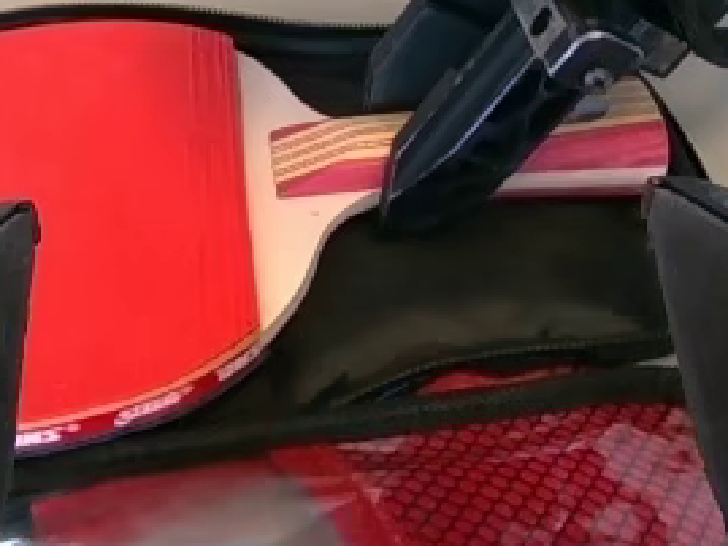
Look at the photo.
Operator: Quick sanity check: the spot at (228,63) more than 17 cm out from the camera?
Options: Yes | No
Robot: Yes
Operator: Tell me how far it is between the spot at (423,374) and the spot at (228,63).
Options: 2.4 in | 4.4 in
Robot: 4.4 in
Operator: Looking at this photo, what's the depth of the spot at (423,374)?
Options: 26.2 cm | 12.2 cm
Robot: 26.2 cm
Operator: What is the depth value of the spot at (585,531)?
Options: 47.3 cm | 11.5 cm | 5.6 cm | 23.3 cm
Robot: 23.3 cm
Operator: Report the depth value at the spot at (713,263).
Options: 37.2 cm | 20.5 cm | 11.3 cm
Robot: 11.3 cm
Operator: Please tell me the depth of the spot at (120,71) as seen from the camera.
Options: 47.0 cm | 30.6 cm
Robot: 30.6 cm
